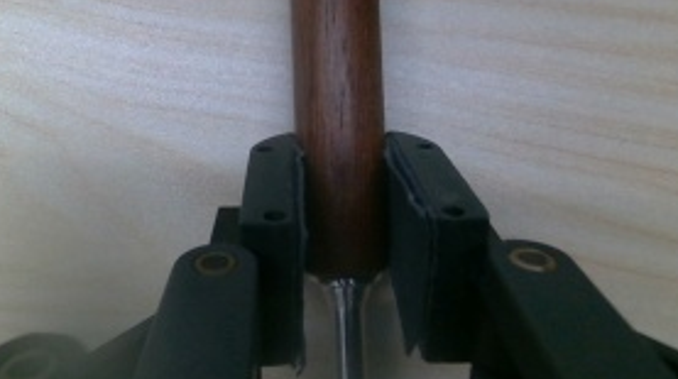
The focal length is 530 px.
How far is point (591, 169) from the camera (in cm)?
11.0
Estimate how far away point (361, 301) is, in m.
0.09
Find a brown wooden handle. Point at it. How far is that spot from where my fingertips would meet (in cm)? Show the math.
Where the fingertips would meet: pixel (334, 177), depth ≈ 11.2 cm
Brown wooden handle: pixel (334, 37), depth ≈ 8.4 cm
Forward = object depth − fingertip depth = 8.4 − 11.2 = -2.8 cm
Right of the fingertips ≈ -0.2 cm
Down from the fingertips ≈ -2.4 cm
Total distance = √(forward² + right² + down²) = √((-2.8)² + (-0.2)² + (-2.4)²) = 3.7 cm
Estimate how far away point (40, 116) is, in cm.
11.2
